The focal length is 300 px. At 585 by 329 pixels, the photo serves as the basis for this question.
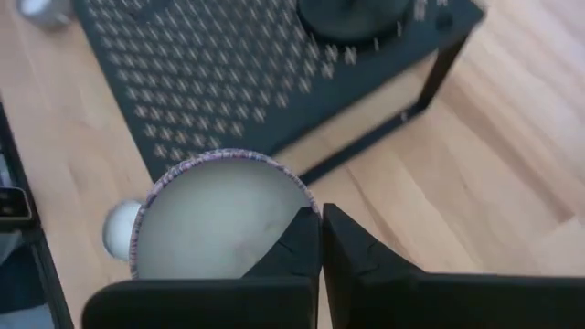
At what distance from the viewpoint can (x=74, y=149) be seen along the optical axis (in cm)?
35.6

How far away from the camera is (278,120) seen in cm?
16.6

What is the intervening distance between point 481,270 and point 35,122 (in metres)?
0.527

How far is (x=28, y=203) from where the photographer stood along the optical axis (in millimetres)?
339

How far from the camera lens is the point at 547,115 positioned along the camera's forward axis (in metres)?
0.270

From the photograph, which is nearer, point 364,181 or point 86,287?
point 364,181

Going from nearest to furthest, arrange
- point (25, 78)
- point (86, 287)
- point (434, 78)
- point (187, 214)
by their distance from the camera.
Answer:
point (187, 214) → point (434, 78) → point (86, 287) → point (25, 78)

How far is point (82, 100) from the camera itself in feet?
1.213

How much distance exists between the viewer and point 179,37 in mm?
187

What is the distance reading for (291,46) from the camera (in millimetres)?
176

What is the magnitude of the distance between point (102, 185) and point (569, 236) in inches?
18.11

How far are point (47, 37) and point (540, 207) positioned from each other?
0.609 meters

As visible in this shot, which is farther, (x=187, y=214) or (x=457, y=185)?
(x=457, y=185)

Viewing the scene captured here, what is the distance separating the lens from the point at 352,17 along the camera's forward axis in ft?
0.533

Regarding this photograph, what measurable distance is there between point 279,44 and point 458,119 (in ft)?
0.662

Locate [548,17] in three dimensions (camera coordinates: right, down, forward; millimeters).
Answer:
(255, -146, 290)

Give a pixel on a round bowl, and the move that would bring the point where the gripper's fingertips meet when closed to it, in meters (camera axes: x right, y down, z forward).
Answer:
(215, 215), offset (-0.039, 0.000, 0.004)

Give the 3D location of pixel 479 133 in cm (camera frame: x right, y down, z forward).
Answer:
(17.9, -3.1, 27.8)
